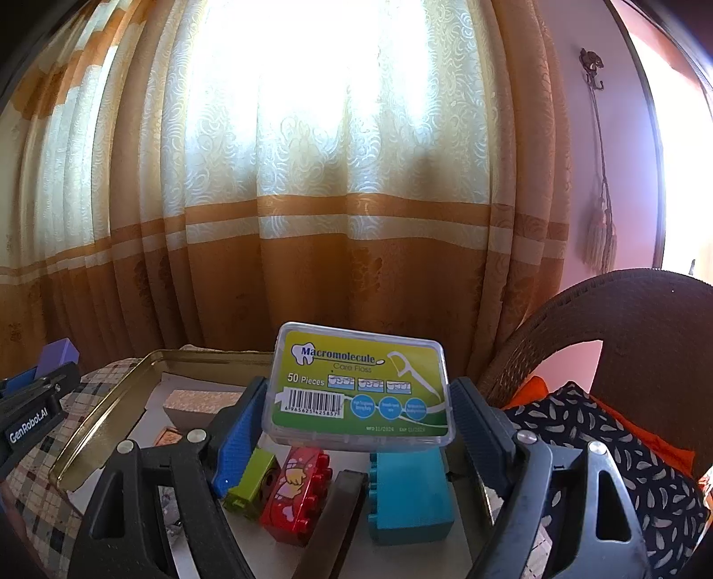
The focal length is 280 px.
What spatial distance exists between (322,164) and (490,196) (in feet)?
0.902

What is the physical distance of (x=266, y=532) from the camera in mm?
119

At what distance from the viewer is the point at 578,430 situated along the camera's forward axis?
243mm

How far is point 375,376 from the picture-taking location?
0.109m

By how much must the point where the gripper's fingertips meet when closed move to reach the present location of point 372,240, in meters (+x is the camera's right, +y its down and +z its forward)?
(0.018, -0.130, 0.245)

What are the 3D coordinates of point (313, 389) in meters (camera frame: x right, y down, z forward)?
(-0.017, 0.031, 0.100)

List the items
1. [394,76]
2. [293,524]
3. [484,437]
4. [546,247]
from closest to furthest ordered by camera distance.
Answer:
[484,437], [293,524], [394,76], [546,247]

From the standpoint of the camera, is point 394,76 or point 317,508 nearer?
point 317,508

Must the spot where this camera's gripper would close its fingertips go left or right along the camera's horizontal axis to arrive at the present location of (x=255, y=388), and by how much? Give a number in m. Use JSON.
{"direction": "left", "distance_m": 0.041}

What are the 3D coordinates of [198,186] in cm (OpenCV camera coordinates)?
(-27.2, -20.5, 37.3)

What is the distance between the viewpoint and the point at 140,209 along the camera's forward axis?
1.344 ft

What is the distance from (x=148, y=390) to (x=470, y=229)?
0.457 m

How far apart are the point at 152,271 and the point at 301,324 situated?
0.553 metres

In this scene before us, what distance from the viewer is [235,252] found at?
1.481 feet

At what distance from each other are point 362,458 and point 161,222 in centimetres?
56.4

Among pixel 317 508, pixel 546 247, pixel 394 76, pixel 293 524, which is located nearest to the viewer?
pixel 293 524

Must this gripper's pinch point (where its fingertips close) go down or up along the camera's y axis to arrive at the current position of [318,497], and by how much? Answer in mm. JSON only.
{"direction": "down", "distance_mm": 75}

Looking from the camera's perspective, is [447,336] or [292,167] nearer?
[292,167]

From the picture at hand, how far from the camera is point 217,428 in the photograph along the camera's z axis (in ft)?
0.241

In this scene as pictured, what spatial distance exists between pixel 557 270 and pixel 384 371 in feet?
1.540

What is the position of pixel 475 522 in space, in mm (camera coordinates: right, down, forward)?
(66, 121, 108)

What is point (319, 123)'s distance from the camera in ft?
1.222

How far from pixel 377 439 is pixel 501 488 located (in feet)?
0.161

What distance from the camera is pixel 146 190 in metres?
0.400

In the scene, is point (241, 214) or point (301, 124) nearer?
point (301, 124)

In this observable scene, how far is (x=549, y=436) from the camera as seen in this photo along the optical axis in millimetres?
248

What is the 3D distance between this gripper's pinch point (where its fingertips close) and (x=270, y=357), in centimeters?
13.2
